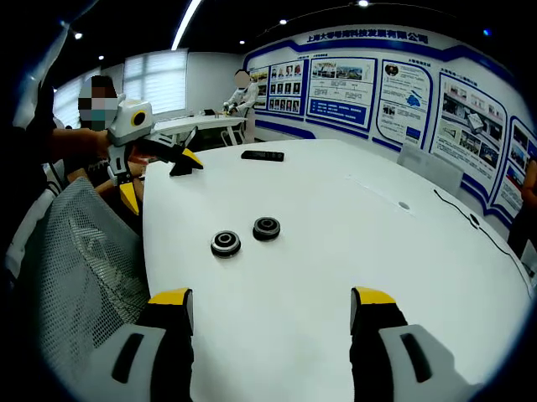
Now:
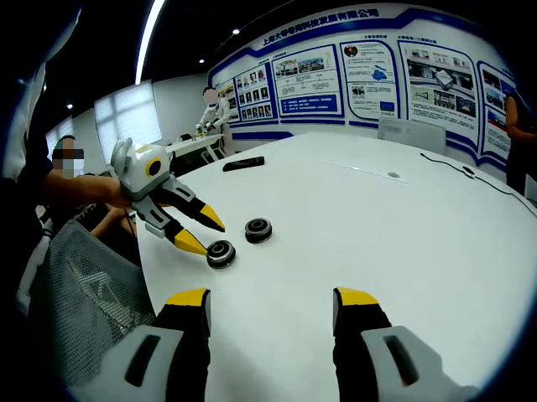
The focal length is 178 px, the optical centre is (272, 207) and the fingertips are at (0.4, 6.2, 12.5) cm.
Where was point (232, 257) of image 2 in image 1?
[237, 250]
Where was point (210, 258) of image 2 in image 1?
[214, 246]
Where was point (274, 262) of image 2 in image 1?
[278, 263]
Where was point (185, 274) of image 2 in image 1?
[187, 256]
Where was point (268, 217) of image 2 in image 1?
[277, 217]
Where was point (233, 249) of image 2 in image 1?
[239, 243]
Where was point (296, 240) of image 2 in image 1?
[301, 247]
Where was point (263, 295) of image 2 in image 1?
[260, 294]
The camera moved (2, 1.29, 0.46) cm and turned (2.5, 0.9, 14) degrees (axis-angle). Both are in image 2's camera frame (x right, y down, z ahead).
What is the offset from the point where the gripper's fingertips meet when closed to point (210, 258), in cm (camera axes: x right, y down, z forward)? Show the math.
In image 1: (214, 246)
Lens distortion: too large to triangulate
Estimated depth ≈ 22.6 cm
Right of the camera ≈ -8.5 cm
Down from the camera ≈ 7.0 cm
Offset = (right, down, depth) − fingertips = (-8.5, 7.0, 22.6) − (0.4, 6.2, 12.5) = (-8.9, 0.8, 10.1) cm
If I closed now, would that point be between the fingertips? no
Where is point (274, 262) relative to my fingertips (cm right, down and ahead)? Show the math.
In image 1: (278, 263)
Lens distortion: too large to triangulate
Estimated depth ≈ 23.0 cm
Right of the camera ≈ 0.4 cm
Down from the camera ≈ 7.4 cm
Offset = (right, down, depth) − fingertips = (0.4, 7.4, 23.0) − (0.4, 6.2, 12.5) = (0.0, 1.2, 10.5) cm
If I closed now, would that point be between the fingertips? no
